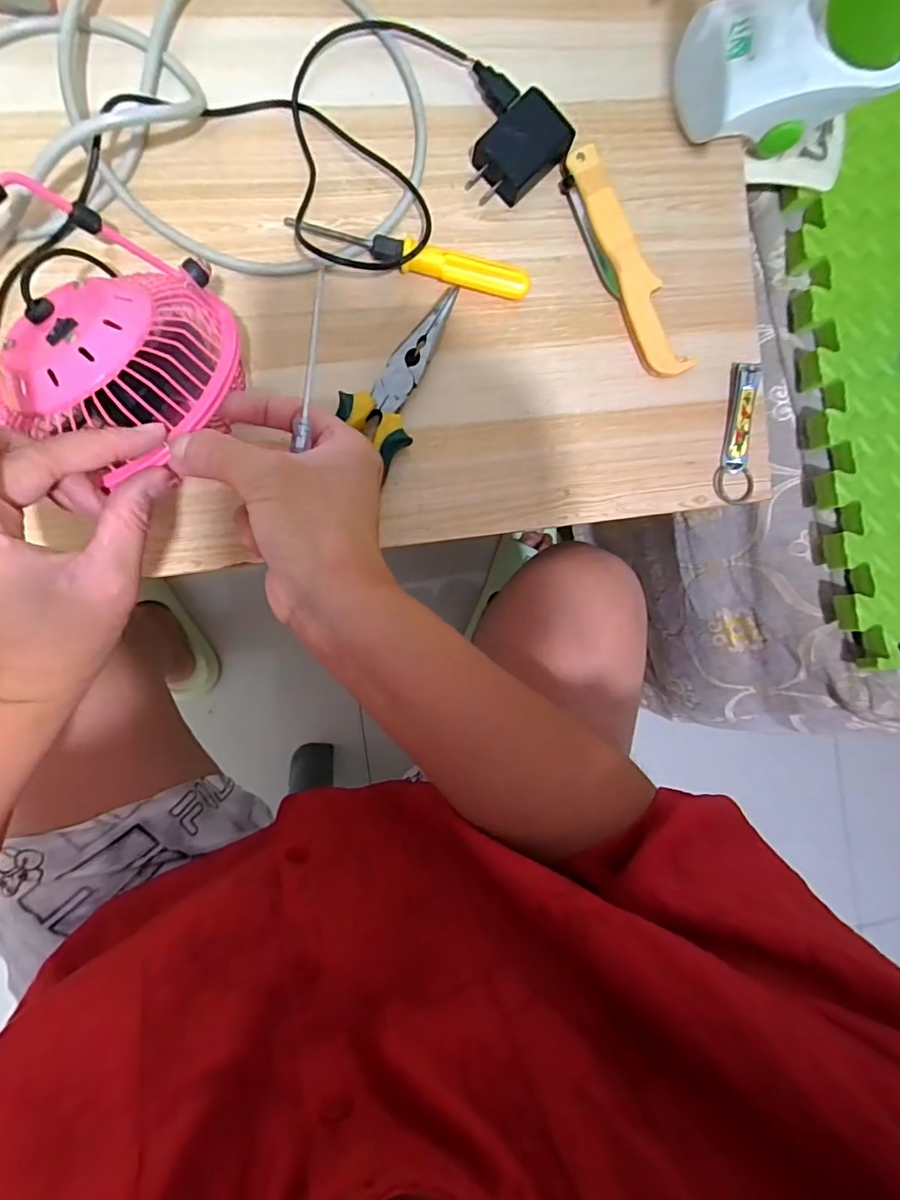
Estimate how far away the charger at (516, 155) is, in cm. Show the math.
Edge pixels: (486, 183), (560, 112)
Physical span across the line of sight: about 6.5 cm
Span in the image = sqrt((560 - 486)^2 + (183 - 112)^2) = 103 px
Focal length: about 510 px
Distance = focal length * physical span / span in the image = 510 * 6.5 / 103 = 32.2 cm
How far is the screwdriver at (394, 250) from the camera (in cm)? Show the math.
Edge pixels: (304, 228), (529, 289)
Physical span across the line of sight: about 14.8 cm
Span in the image = sqrt((529 - 304)^2 + (289 - 228)^2) = 233 px
Distance = focal length * physical span / span in the image = 510 * 14.8 / 233 = 32.4 cm
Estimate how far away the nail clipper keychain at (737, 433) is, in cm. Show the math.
Edge pixels: (742, 362), (731, 505)
Physical span across the line of sight: about 10.0 cm
Span in the image = sqrt((742 - 731)^2 + (505 - 362)^2) = 143 px
Distance = focal length * physical span / span in the image = 510 * 10.0 / 143 = 35.7 cm
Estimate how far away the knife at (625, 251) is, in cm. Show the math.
Edge pixels: (568, 152), (677, 376)
Physical span across the line of sight: about 16.6 cm
Span in the image = sqrt((677 - 568)^2 + (376 - 152)^2) = 249 px
Distance = focal length * physical span / span in the image = 510 * 16.6 / 249 = 34.0 cm
